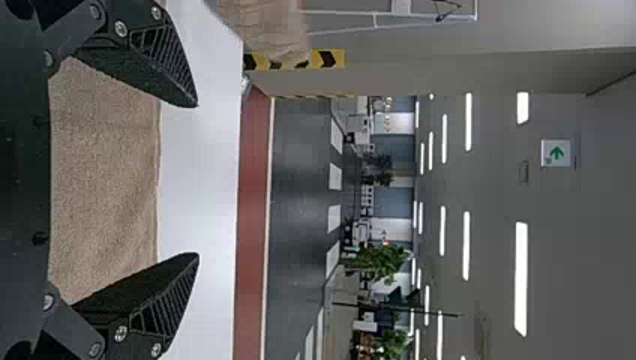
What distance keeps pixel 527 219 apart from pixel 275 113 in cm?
299.2

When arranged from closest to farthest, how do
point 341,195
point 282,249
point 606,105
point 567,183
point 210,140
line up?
point 210,140
point 606,105
point 567,183
point 282,249
point 341,195

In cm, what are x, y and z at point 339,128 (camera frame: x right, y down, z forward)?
(40.8, -122.1, 790.4)

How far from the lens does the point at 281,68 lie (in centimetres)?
231.0

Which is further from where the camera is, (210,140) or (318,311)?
(318,311)

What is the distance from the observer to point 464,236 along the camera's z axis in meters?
6.075

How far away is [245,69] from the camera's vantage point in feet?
7.641

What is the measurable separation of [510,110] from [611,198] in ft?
7.065

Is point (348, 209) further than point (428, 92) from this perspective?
Yes

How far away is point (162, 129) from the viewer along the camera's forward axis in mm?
397

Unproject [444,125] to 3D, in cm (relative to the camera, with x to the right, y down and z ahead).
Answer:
(308.7, -135.4, 823.4)

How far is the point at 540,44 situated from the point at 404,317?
36.068ft

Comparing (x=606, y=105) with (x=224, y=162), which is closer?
(x=224, y=162)

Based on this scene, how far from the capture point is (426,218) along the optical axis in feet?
33.729

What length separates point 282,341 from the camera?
147.44 inches

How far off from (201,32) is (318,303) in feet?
19.031

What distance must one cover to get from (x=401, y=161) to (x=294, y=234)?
7.275m

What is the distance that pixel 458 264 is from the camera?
6.562 metres

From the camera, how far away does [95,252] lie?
288 millimetres

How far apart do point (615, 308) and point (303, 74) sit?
2.724m

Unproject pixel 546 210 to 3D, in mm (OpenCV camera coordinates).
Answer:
(2190, 314, 3160)

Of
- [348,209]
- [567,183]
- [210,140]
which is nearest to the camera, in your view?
[210,140]

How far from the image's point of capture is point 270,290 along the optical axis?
3313 millimetres
